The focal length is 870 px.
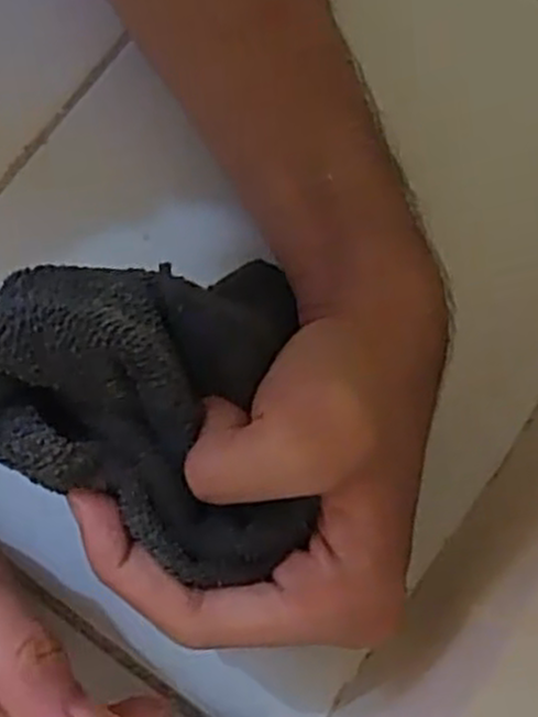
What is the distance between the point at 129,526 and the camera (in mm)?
225

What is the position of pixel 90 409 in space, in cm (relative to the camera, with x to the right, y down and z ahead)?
(-4.7, 1.4, 22.2)

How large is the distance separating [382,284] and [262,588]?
0.306 feet

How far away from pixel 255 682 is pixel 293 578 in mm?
78

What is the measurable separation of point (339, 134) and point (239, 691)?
0.598ft

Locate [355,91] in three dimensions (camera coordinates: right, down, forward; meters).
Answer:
(0.027, -0.086, 0.286)

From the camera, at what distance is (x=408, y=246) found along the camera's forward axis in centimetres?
26.6

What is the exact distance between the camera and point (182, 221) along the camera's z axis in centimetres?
33.1

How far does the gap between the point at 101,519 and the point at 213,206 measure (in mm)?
148

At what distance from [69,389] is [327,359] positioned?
0.066m

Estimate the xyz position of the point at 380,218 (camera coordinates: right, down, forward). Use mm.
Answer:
(32, -42, 266)

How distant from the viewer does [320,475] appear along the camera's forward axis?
8.18 inches

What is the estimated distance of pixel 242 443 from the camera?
21.7cm

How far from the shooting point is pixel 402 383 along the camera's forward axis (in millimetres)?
247

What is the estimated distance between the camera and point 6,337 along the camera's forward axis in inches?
8.29

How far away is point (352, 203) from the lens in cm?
26.8

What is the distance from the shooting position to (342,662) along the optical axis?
0.969 feet

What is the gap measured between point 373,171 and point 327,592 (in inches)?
5.14
